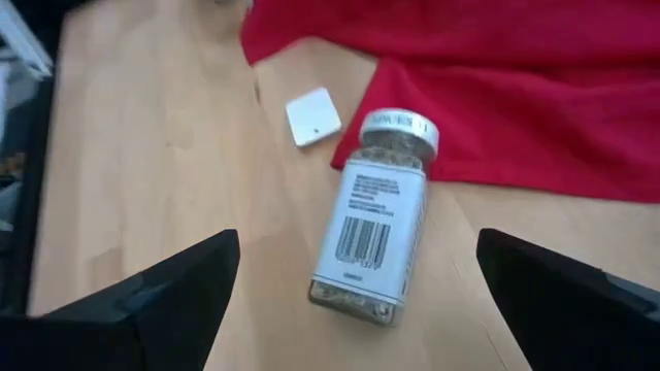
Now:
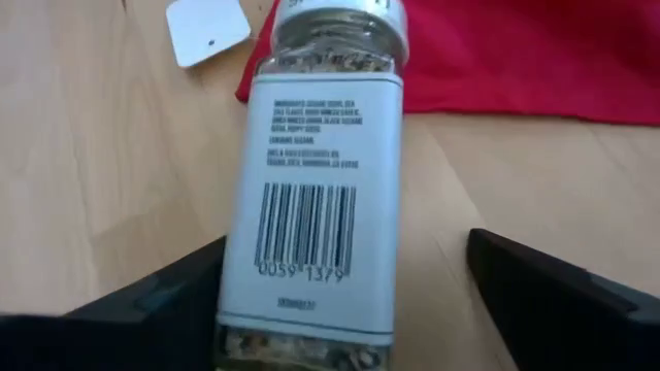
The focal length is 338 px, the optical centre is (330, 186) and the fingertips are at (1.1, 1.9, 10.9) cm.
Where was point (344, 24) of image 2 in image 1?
[399, 138]
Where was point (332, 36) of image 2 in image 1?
[391, 143]
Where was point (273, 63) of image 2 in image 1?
[358, 153]
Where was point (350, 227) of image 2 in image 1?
[384, 245]
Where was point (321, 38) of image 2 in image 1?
[385, 143]
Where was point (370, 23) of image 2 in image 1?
[414, 139]
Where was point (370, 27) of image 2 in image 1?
[413, 141]
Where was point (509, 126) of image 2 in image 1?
[505, 192]
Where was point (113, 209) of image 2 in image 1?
[251, 231]
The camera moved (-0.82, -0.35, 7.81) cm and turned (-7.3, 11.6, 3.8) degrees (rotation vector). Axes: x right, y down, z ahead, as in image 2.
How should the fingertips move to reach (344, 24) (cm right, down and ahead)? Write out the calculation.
Same point in image 1: (399, 138)
Lens distortion: small
Corrected for the turn = (399, 138) rotated by (7.3, -11.6, -3.8) degrees = (326, 92)
Parallax in y = 92 - 24 = 68 px
Pixels from centre = 92 - 186 = -94 px
Depth = (focal length × move down - pixels from centre × move ahead) / parallax = (338 × (-0.35) - (-94) × 7.81) / 68 = (-118.3 - (-734.14)) / 68 = 615.84 / 68 = 9.1 cm
Right of the camera = (x - centre x) × depth / focal length = (344 - 330) × 9.1 / 338 = 0.4 cm
Down from the camera = (y - centre y) × depth / focal length = (24 - 186) × 9.1 / 338 = -4.4 cm
Offset = (right, down, depth) - fingertips = (0.4, -4.4, 9.1) - (1.1, 1.9, 10.9) = (-0.7, -6.3, -1.8) cm
If I closed now, would that point be between the fingertips? no
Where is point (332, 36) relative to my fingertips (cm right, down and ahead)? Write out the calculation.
Same point in image 1: (391, 143)
Lens distortion: small
Corrected for the turn = (391, 143) rotated by (7.3, -11.6, -3.8) degrees = (318, 97)
Parallax in y = 97 - 36 = 61 px
Pixels from centre = 97 - 186 = -89 px
Depth = (focal length × move down - pixels from centre × move ahead) / parallax = (338 × (-0.35) - (-89) × 7.81) / 61 = (-118.3 - (-695.09)) / 61 = 576.79 / 61 = 9.5 cm
Right of the camera = (x - centre x) × depth / focal length = (332 - 330) × 9.5 / 338 = 0.1 cm
Down from the camera = (y - centre y) × depth / focal length = (36 - 186) × 9.5 / 338 = -4.2 cm
Offset = (right, down, depth) - fingertips = (0.1, -4.2, 9.5) - (1.1, 1.9, 10.9) = (-1.0, -6.1, -1.4) cm
If I closed now, would that point be between the fingertips? no
